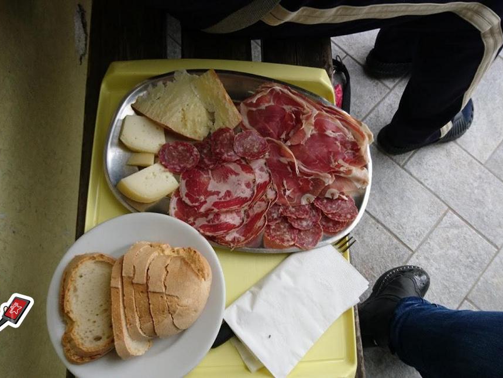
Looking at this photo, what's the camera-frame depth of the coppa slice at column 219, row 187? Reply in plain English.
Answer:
The estimated depth of the coppa slice at column 219, row 187 from the camera is 64.3 cm.
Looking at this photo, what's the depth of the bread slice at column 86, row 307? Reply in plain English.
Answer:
The estimated depth of the bread slice at column 86, row 307 from the camera is 53.5 cm.
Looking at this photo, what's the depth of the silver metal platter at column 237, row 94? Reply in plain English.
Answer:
The estimated depth of the silver metal platter at column 237, row 94 from the camera is 69.8 cm.
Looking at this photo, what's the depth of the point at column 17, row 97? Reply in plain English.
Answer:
The estimated depth of the point at column 17, row 97 from the camera is 56.6 cm.
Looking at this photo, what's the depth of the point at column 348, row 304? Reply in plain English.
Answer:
The estimated depth of the point at column 348, row 304 from the camera is 62.1 cm.
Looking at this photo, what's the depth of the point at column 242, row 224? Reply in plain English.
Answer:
The estimated depth of the point at column 242, row 224 from the camera is 63.3 cm.
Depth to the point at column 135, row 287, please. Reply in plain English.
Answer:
The distance between the lens and the point at column 135, row 287 is 52.2 cm.
